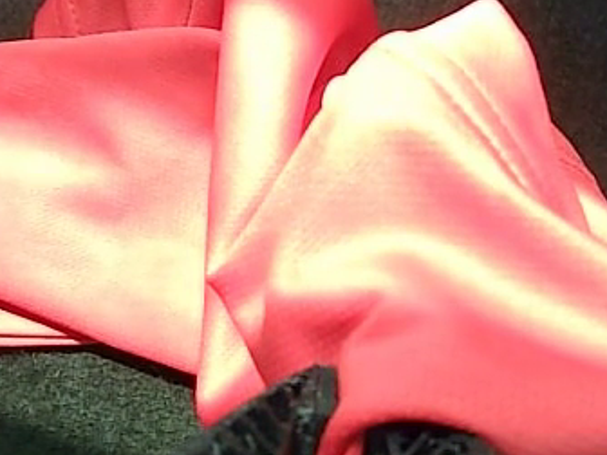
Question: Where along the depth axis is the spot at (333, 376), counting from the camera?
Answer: Maybe 5.3 in.

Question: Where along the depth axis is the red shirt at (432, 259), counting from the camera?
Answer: Maybe 5.3 in.

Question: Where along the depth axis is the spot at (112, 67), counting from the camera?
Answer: Maybe 9.3 in.

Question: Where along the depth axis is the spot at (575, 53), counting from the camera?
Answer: Maybe 9.7 in.

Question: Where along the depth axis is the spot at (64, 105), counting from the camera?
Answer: Maybe 9.5 in.

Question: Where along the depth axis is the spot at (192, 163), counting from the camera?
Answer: Maybe 9.2 in.

